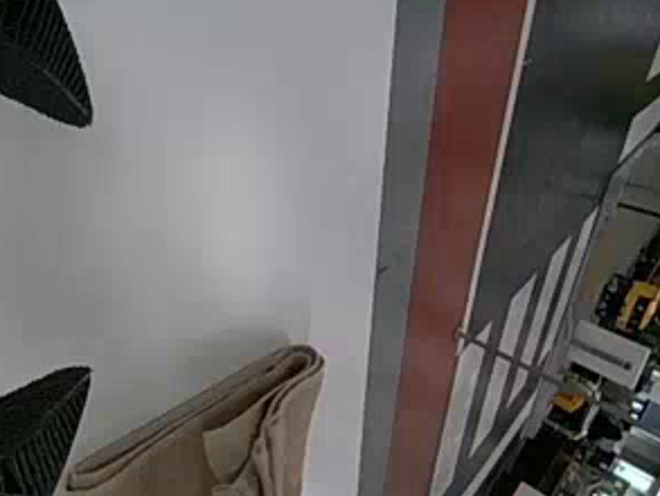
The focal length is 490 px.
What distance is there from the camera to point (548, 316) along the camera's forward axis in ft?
20.207

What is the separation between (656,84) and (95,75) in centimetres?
750.7

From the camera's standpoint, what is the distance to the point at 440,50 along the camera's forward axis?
2068 mm

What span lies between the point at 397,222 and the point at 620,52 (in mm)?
3400

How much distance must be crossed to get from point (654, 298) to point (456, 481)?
200.92 inches

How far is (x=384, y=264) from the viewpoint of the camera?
7.751 ft

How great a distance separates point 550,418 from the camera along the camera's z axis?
28.080ft

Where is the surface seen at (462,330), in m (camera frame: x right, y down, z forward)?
(0.967, 0.607, 3.706)

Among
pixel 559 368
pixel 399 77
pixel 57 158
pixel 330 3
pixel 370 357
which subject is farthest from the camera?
pixel 559 368

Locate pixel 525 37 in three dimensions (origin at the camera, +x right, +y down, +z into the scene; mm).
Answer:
(1045, -1134, 2714)

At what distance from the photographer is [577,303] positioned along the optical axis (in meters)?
7.362

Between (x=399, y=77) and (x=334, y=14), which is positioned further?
(x=399, y=77)

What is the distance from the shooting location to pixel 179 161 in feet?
0.993

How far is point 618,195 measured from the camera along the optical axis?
620.9 cm

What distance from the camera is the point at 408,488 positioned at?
4.203 m

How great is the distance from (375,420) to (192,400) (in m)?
2.802

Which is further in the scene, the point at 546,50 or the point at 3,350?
the point at 546,50

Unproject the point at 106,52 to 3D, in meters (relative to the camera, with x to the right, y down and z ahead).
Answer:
(-0.117, -0.102, 0.243)

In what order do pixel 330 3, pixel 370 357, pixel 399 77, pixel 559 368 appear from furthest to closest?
pixel 559 368 > pixel 370 357 > pixel 399 77 > pixel 330 3

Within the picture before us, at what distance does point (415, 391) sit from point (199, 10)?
3366mm

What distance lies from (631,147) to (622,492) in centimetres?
581.4

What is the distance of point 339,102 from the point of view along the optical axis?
0.401 metres

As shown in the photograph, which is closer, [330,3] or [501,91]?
[330,3]
